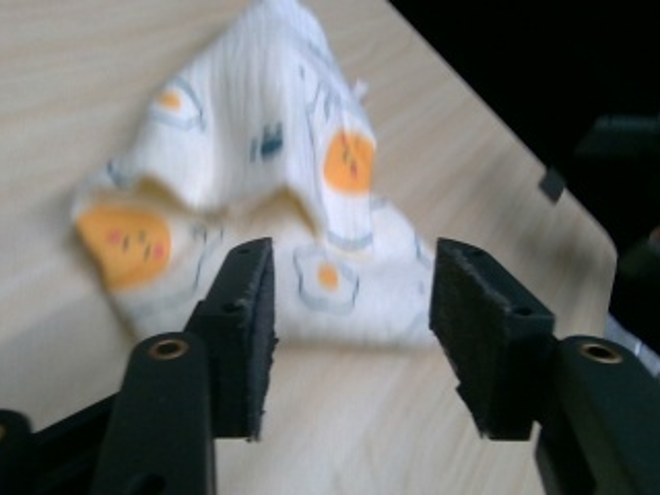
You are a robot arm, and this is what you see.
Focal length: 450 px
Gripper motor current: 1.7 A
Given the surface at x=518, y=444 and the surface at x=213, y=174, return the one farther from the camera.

The surface at x=518, y=444

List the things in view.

I can see a patterned cloth, a light wood-grain surface and a pair of black gripper fingers.

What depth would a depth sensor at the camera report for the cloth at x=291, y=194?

171 mm

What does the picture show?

A black two-fingered gripper is open in front of a crumpled white cloth with an egg print, lying on a light wood-grain surface.

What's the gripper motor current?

The gripper motor current is 1.7 A.

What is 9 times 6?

9 times 6 is 54.

